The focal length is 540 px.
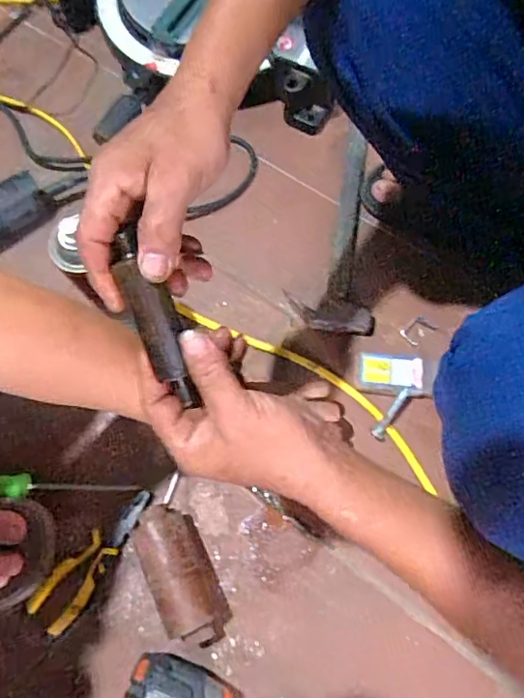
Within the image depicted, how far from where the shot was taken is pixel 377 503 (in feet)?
1.103

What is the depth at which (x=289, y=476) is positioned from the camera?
0.334 m

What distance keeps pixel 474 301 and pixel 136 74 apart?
0.541m

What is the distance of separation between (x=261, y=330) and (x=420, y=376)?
196 millimetres

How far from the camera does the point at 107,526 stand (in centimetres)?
59.9

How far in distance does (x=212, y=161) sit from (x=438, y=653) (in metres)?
0.516

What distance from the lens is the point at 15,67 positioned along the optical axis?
81.9 cm

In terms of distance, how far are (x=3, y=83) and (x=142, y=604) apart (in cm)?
75.8

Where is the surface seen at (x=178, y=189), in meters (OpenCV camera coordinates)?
(-0.048, -0.093, 0.308)

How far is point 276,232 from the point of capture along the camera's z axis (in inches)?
28.53

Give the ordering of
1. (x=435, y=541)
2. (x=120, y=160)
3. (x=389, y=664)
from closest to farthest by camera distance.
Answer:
1. (x=120, y=160)
2. (x=435, y=541)
3. (x=389, y=664)

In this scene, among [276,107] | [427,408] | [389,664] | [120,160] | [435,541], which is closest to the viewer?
[120,160]

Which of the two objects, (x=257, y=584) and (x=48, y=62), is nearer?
(x=257, y=584)

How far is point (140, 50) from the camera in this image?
816mm

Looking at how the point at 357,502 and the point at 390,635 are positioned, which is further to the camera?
the point at 390,635

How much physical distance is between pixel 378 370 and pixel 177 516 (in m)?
0.277

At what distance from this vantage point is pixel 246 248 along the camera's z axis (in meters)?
0.718

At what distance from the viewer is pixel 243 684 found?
555 mm

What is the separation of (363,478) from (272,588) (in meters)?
0.302

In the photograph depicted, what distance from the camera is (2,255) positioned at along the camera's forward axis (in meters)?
0.722

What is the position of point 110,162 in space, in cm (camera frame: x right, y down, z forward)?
(-8.6, -10.7, 30.4)

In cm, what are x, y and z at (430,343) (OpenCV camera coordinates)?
(20.4, -0.7, 65.3)

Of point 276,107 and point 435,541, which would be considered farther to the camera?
point 276,107
